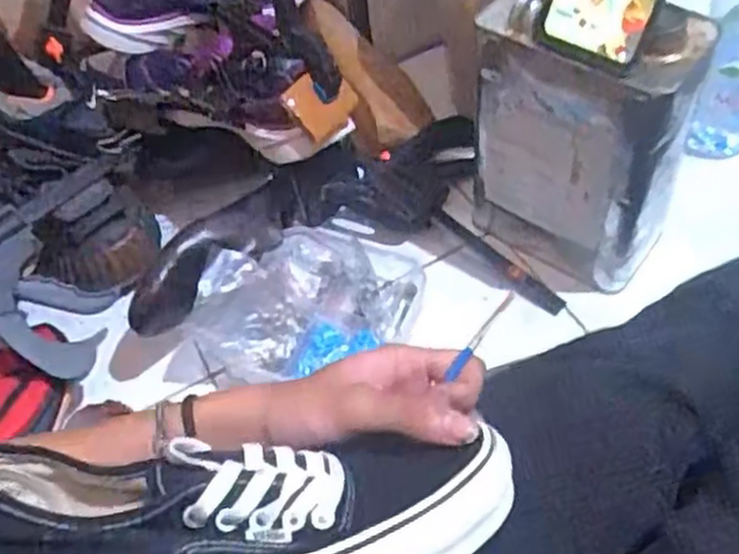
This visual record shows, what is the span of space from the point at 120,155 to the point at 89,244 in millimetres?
90

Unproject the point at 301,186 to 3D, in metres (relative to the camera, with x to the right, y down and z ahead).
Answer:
(-0.064, -0.088, 0.736)

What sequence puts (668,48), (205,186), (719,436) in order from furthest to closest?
(205,186) → (668,48) → (719,436)

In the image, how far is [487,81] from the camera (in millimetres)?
608

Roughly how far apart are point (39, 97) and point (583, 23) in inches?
20.46

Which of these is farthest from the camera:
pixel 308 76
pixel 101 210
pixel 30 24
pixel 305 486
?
pixel 30 24

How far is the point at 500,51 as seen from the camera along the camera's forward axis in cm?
58.0

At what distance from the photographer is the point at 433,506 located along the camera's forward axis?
33.3cm

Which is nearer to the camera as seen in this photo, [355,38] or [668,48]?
[668,48]

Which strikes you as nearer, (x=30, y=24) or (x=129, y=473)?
(x=129, y=473)

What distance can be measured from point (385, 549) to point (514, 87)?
0.389 m

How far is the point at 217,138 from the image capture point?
730mm

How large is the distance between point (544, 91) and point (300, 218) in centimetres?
27.3

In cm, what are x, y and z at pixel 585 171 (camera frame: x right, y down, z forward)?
(17.3, -8.5, 59.6)

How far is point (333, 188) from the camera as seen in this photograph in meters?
0.750

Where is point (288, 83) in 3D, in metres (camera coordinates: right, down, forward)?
(-0.066, -0.159, 0.621)

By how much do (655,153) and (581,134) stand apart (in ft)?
0.186

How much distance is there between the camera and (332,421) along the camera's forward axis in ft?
1.274

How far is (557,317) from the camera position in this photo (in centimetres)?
68.0

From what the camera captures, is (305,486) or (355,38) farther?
(355,38)

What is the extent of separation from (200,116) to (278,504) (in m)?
0.439

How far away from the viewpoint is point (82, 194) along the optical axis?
0.682 meters

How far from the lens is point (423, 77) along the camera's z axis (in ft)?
3.150
